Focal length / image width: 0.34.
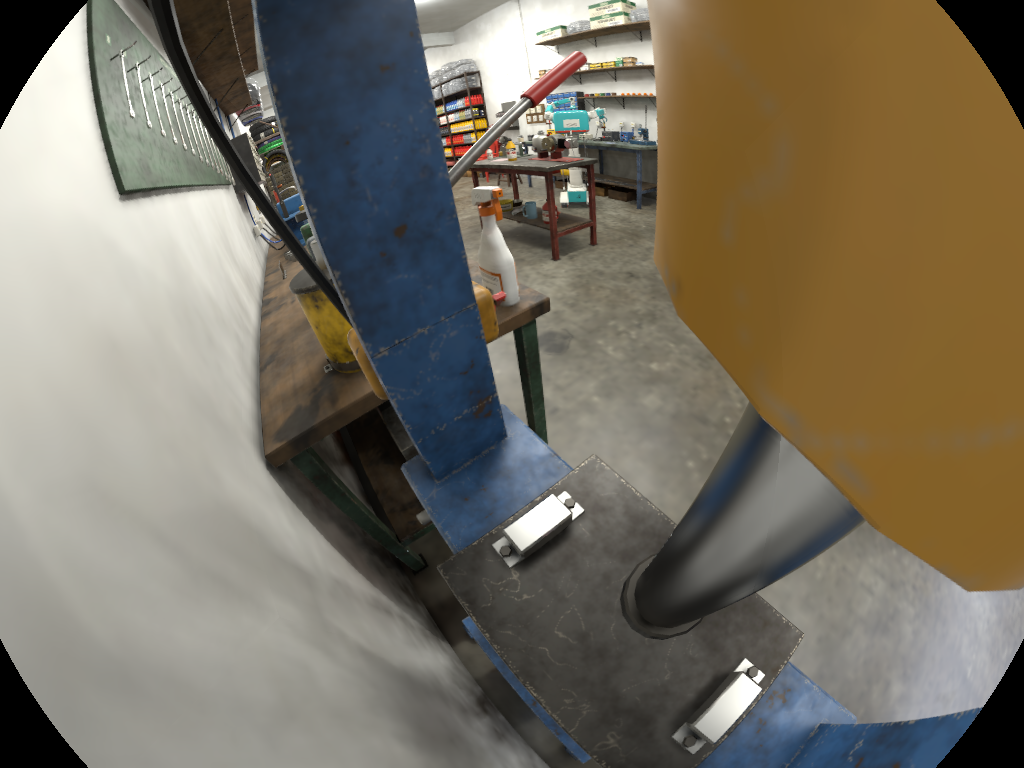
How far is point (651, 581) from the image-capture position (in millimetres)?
113

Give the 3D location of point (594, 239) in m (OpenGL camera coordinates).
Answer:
(0.758, 1.328, -2.918)

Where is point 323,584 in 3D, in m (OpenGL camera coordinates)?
(-0.330, -0.351, -0.469)

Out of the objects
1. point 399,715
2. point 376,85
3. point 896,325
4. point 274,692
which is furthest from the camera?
point 399,715

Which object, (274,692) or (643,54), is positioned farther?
(643,54)

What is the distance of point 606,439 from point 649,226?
2866mm

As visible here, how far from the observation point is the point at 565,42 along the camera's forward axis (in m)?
3.27

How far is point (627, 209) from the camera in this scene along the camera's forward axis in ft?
12.33

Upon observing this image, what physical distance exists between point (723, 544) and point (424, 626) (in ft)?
3.54

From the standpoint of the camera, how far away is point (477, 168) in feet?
9.62

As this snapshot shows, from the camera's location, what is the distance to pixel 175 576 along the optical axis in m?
0.17

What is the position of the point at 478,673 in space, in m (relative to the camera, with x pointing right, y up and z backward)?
(-0.108, -0.929, -0.829)

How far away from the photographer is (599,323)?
2058 millimetres

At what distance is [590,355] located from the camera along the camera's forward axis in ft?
6.08

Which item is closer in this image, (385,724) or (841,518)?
(841,518)

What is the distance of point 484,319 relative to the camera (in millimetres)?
371

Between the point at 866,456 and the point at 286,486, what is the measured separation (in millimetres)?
780

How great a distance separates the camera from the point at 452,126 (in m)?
6.27

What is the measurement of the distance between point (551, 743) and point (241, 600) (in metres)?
1.02

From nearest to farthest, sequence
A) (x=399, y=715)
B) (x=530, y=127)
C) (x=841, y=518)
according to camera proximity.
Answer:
(x=841, y=518), (x=399, y=715), (x=530, y=127)

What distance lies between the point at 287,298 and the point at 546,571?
1.28 meters

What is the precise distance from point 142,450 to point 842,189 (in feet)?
1.49

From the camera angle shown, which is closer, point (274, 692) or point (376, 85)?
point (376, 85)
